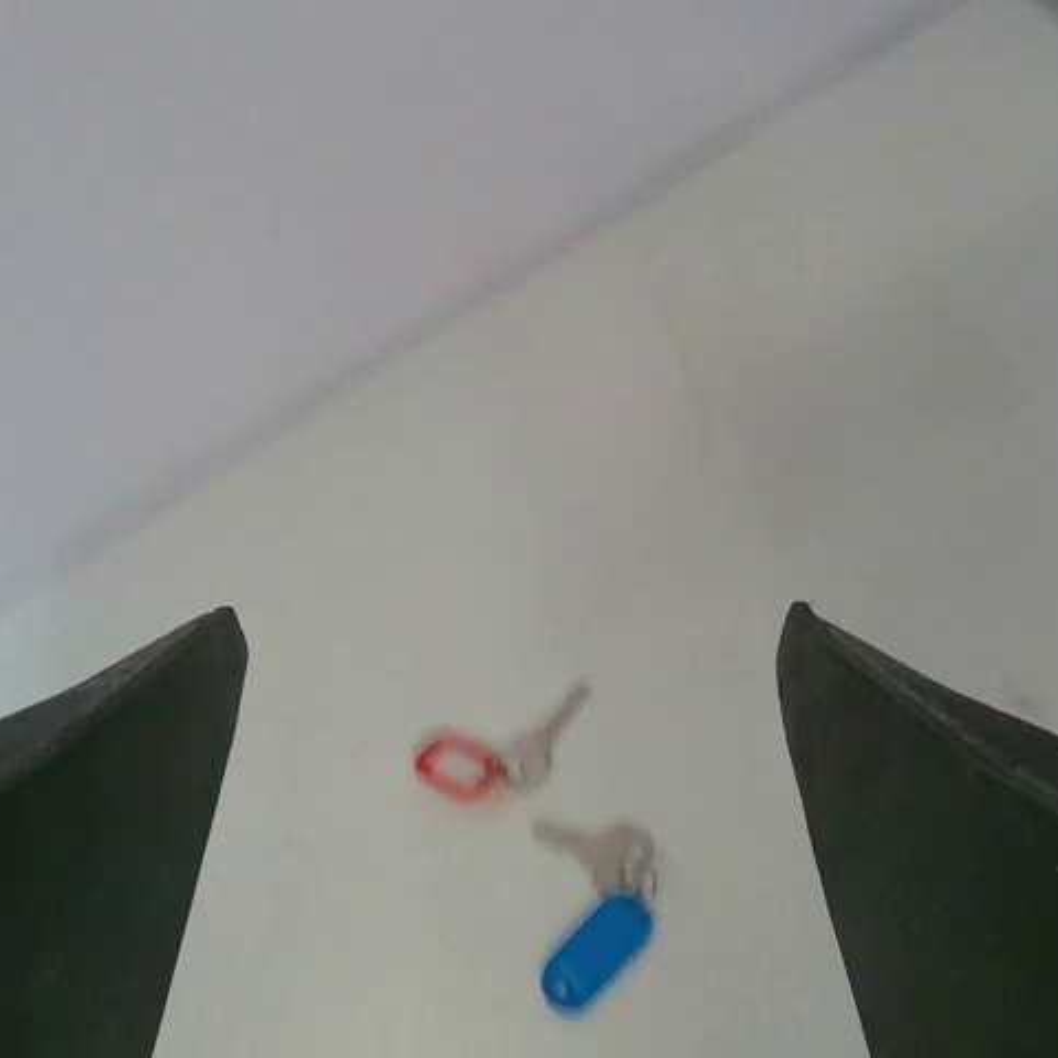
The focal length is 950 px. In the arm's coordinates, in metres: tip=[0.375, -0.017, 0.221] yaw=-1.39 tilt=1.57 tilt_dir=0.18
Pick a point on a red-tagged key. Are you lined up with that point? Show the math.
Red-tagged key: at (459, 765)
Where the gripper would land if lowered straight down: (895, 946)
Offset right in the image ≈ -0.163 m
Offset up in the image ≈ 0.099 m
Image right, in the arm's axes = (cos(yaw), sin(yaw)) = (cos(-1.39), sin(-1.39)) = (0.180, -0.984)
Image up, in the arm's axes = (-sin(yaw), cos(yaw)) = (0.984, 0.180)
Move = offset right × image right + offset up × image up = -0.163 × (0.180, -0.984) + 0.099 × (0.984, 0.180) = (0.068, 0.178) m
New position = tip + move = (0.375, -0.017) + (0.068, 0.178) = (0.443, 0.161) m
Distance to move = √(0.068² + 0.178²) = 0.191 m
Lined up (within 0.02 m)? 0.191 ≥ 0.02, so no
